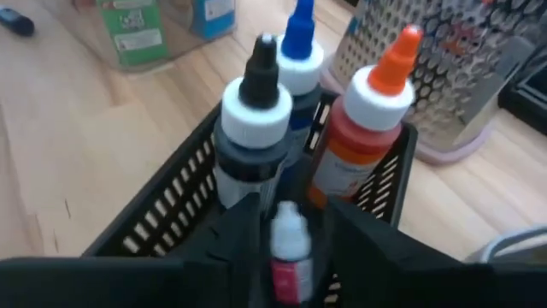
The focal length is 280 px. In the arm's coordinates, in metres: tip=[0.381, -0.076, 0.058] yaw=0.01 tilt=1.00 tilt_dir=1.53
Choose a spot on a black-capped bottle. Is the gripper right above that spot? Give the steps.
Black-capped bottle: pixel (252, 128)
Going straight down, the gripper lands at: (286, 237)
Offset right in the picture ≈ -0.019 m
Offset up in the picture ≈ 0.017 m
Picture right, in the arm's axes = (cos(yaw), sin(yaw)) = (cos(0.01), sin(0.01)) = (1.000, 0.010)
Picture up, in the arm's axes = (-sin(yaw), cos(yaw)) = (-0.010, 1.000)
Move = offset right · picture right + offset up · picture up = -0.019 · (1.000, 0.010) + 0.017 · (-0.010, 1.000) = (-0.019, 0.017) m
Goal = tip + move = (0.381, -0.076) + (-0.019, 0.017) = (0.362, -0.059) m
Distance to move = √((-0.019)² + 0.017²) = 0.025 m
Lined up (within 0.02 m)? 0.025 ≥ 0.02, so no
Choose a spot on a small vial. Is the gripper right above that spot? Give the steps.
Small vial: pixel (290, 251)
Going straight down, the gripper lands at: (286, 237)
Offset right in the picture ≈ 0.002 m
Offset up in the picture ≈ -0.006 m
Picture right, in the arm's axes = (cos(yaw), sin(yaw)) = (cos(0.01), sin(0.01)) = (1.000, 0.010)
Picture up, in the arm's axes = (-sin(yaw), cos(yaw)) = (-0.010, 1.000)
Move = offset right · picture right + offset up · picture up = 0.002 · (1.000, 0.010) + (-0.006) · (-0.010, 1.000) = (0.002, -0.006) m
Goal = tip + move = (0.381, -0.076) + (0.002, -0.006) = (0.383, -0.082) m
Distance to move = √(0.002² + (-0.006)²) = 0.006 m
Lined up (within 0.02 m)? 0.006 < 0.02, so yes
